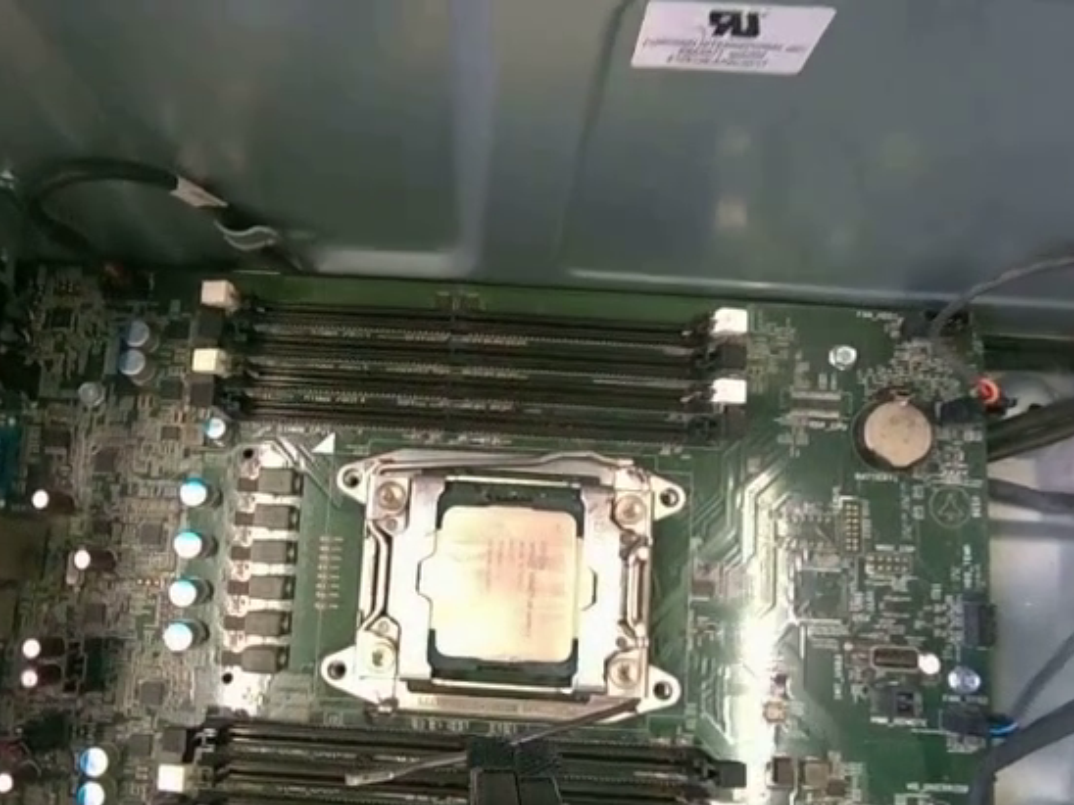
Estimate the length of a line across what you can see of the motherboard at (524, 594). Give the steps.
True size ≈ 29.1 cm
Edges: (14, 604), (986, 586)
Apparent size = √((986 - 14)² + (604 - 586)²) = 972 px
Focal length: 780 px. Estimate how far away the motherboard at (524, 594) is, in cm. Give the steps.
Depth = focal length × true size / apparent size = 780 × 29.1 / 972 = 23.4 cm
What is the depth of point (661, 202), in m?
0.191
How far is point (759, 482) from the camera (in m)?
0.234
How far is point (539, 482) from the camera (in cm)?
22.8
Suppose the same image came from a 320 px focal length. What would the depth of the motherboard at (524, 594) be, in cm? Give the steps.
Depth = focal length × true size / apparent size = 320 × 29.1 / 972 = 9.6 cm
